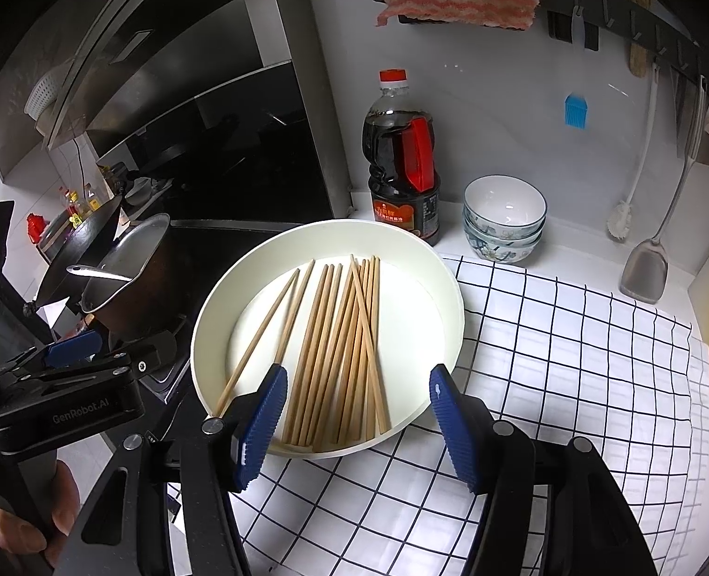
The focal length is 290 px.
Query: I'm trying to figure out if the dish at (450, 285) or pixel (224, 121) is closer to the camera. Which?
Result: the dish at (450, 285)
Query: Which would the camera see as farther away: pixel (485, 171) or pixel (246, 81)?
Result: pixel (485, 171)
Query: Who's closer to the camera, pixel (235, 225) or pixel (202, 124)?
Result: pixel (202, 124)
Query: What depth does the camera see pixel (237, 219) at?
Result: 57.0 cm
